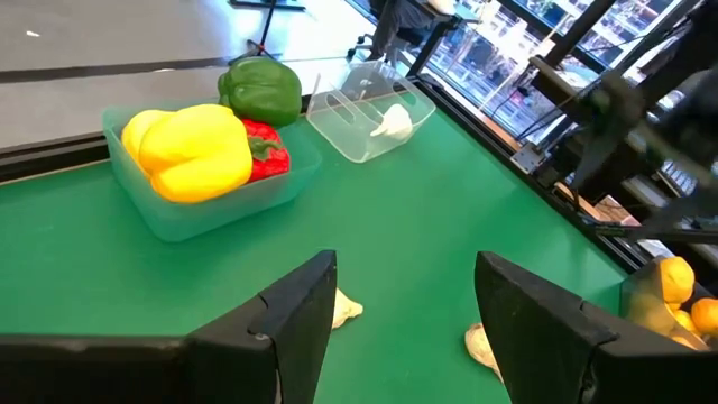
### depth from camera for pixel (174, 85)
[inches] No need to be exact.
approximately 70 inches

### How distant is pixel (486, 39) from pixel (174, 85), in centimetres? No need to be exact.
approximately 262 centimetres

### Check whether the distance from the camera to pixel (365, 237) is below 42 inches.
yep

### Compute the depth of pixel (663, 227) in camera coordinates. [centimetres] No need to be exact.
approximately 32 centimetres

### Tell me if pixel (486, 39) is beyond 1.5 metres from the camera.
yep

